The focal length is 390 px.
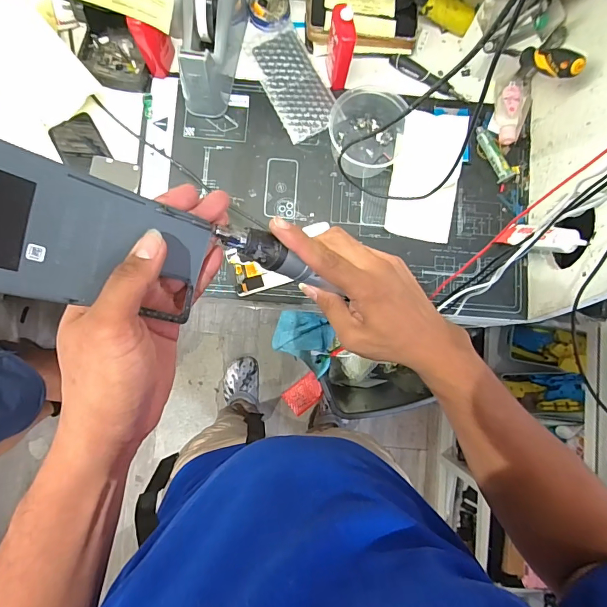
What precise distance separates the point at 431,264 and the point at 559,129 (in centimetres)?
25.4

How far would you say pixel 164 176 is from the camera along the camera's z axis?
22.73 inches

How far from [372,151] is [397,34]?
180 mm

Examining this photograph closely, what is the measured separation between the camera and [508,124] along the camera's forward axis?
0.603 meters

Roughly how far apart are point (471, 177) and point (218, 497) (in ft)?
1.833

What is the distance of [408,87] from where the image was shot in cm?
62.1

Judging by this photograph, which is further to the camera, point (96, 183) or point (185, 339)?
point (185, 339)

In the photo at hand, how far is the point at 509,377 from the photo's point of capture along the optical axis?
40.57 inches

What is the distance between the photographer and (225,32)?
1.788 feet

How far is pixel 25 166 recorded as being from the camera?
0.199m

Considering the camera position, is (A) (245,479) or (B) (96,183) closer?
(B) (96,183)

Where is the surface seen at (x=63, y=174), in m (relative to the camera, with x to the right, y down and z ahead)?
(-0.130, -0.070, 0.212)

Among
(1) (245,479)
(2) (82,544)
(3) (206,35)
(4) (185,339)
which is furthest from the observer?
(4) (185,339)

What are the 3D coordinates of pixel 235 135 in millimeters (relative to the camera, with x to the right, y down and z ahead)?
(-102, -254, 594)

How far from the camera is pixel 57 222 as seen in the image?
212 mm

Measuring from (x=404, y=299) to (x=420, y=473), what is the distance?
115.3 cm

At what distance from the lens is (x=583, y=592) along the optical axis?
26.9 centimetres

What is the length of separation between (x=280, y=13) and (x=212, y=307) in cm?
91.2

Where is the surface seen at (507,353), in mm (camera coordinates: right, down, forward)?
(540, 132, 1043)

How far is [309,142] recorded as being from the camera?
1.964 ft

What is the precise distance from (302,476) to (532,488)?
189 mm

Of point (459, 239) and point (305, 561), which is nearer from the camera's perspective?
point (305, 561)

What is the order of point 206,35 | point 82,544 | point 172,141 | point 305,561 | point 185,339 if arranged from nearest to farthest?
point 305,561 < point 82,544 < point 206,35 < point 172,141 < point 185,339
